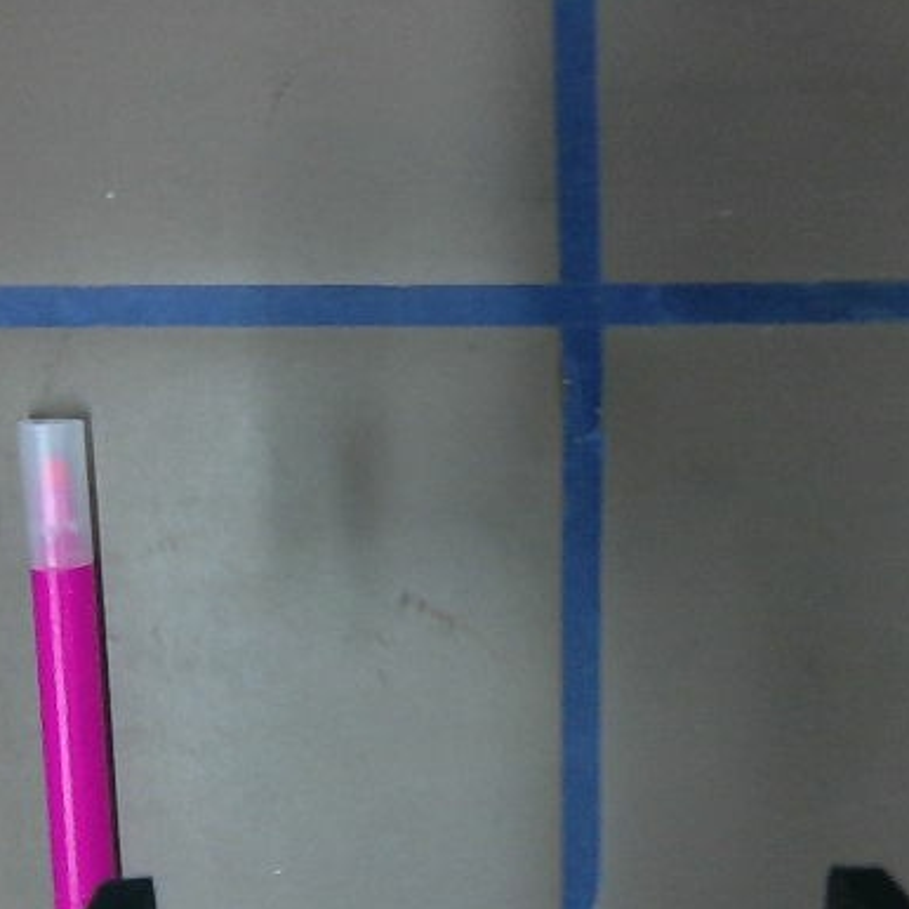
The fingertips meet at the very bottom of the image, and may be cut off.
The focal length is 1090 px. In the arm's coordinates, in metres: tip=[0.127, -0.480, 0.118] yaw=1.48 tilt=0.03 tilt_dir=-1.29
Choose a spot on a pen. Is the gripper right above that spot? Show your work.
Pen: at (55, 462)
Where the gripper would land: (463, 674)
Error right in the picture: about -0.099 m
Error up in the picture: about 0.056 m
Picture right, in the arm's axes = (cos(yaw), sin(yaw)) = (cos(1.48), sin(1.48)) = (0.091, 0.996)
Picture up, in the arm's axes = (-sin(yaw), cos(yaw)) = (-0.996, 0.091)
Move = error right * picture right + error up * picture up = -0.099 * (0.091, 0.996) + 0.056 * (-0.996, 0.091) = (-0.065, -0.094) m
Target = tip + move = (0.127, -0.480) + (-0.065, -0.094) = (0.062, -0.574) m
Length of the move = sqrt((-0.065)^2 + (-0.094)^2) = 0.114 m
Lined up (within 0.02 m)? 0.114 >= 0.02, so no
